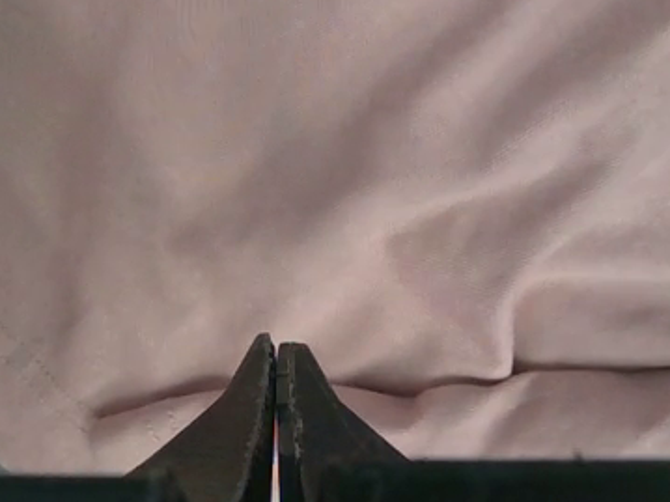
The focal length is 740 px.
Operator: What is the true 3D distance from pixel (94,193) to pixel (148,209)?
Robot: 13 mm
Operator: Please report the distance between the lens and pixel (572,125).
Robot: 171 mm
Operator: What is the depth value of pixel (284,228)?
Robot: 180 mm
